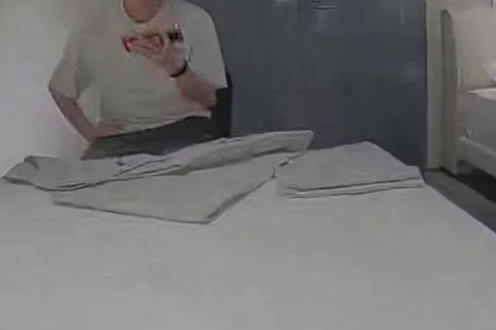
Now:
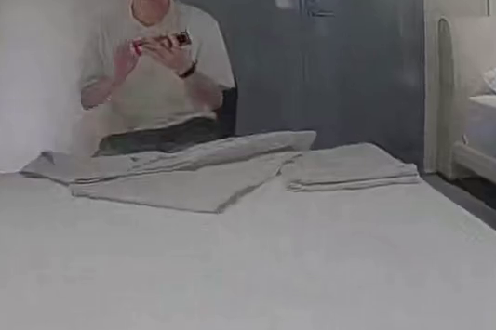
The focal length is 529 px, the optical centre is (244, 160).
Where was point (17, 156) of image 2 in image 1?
[5, 159]
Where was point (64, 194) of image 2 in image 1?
[48, 202]
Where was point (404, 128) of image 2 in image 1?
[406, 124]
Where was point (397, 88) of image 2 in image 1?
[399, 83]
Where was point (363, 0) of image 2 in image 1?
out of view
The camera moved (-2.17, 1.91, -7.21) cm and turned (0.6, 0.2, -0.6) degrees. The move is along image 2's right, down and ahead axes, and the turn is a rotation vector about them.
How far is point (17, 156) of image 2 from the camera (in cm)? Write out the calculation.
Match in image 1: (5, 159)
Lens distortion: too large to triangulate
Depth ≈ 289.6 cm
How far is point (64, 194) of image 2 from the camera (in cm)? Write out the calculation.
Match in image 1: (48, 202)
Lens distortion: too large to triangulate
Depth ≈ 114.3 cm
